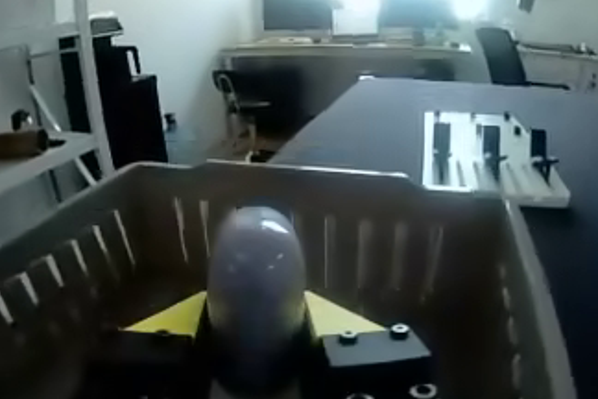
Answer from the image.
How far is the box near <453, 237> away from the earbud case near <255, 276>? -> Straight line: 14.3 cm.
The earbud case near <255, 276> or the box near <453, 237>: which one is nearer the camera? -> The earbud case is in front.
